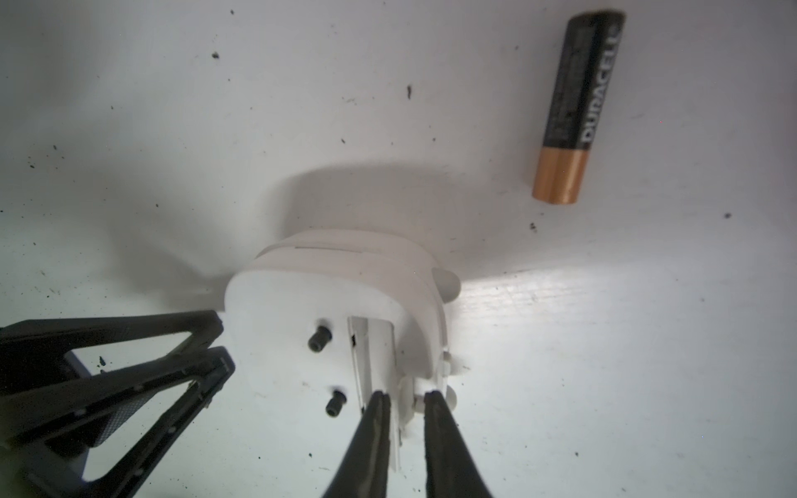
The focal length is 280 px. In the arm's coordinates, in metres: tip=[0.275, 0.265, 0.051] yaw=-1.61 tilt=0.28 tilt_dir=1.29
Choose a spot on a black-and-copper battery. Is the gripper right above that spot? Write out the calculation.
Black-and-copper battery: at (593, 32)
Where the gripper would land: (409, 384)
Offset right in the image ≈ 0.042 m
Offset up in the image ≈ 0.105 m
Image right, in the arm's axes = (cos(yaw), sin(yaw)) = (cos(-1.61), sin(-1.61)) = (-0.039, -0.999)
Image up, in the arm's axes = (-sin(yaw), cos(yaw)) = (0.999, -0.039)
Move = offset right × image right + offset up × image up = 0.042 × (-0.039, -0.999) + 0.105 × (0.999, -0.039) = (0.103, -0.046) m
New position = tip + move = (0.275, 0.265) + (0.103, -0.046) = (0.378, 0.219) m
Length of the move = √(0.103² + (-0.046)²) = 0.113 m
Lined up (within 0.02 m)? 0.113 ≥ 0.02, so no
